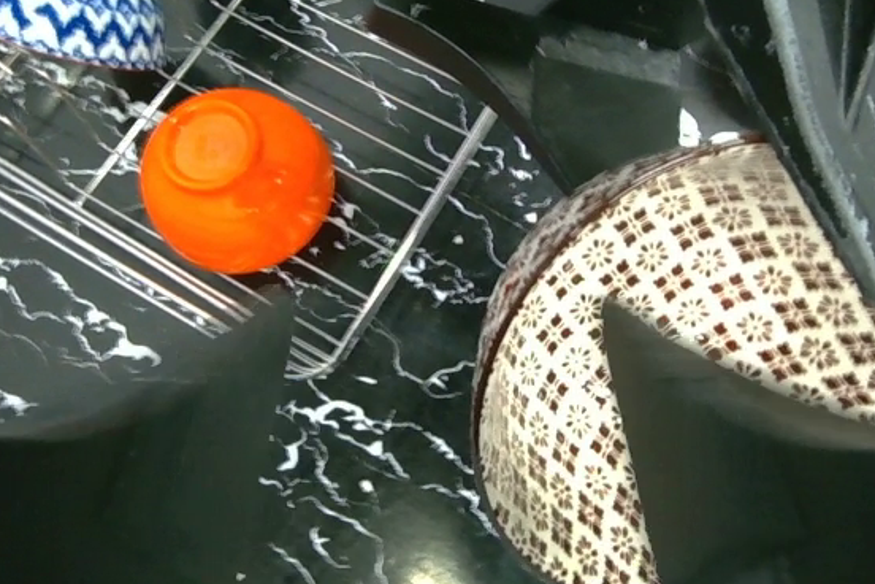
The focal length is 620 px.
1. If the wrist turned the camera away from the dish rack near <5, 161>, would it be turning right or left?
Right.
2. To move the dish rack near <5, 161> away from the middle of the image, do I slide it right or left?
Left.
